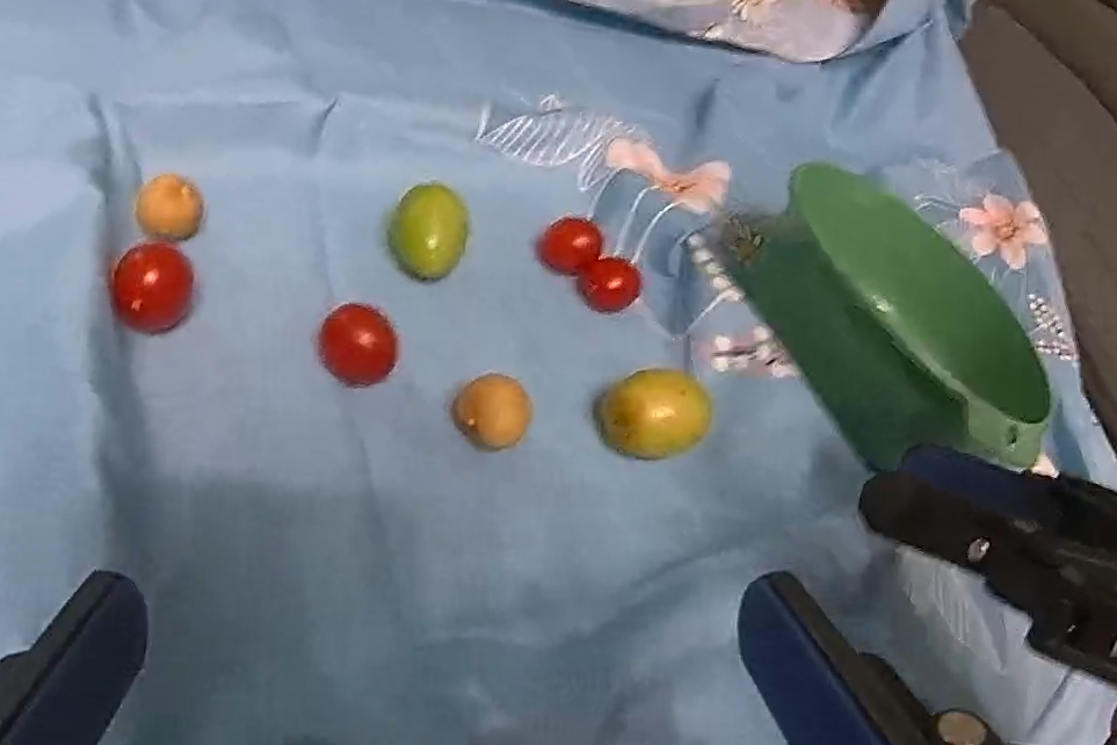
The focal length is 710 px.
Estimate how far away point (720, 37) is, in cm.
64.3
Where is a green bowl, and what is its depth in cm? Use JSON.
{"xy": [898, 332], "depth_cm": 26.5}
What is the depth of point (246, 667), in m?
0.171
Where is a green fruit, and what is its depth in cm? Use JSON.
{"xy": [659, 410], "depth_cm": 25.7}
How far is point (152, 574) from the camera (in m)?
0.175
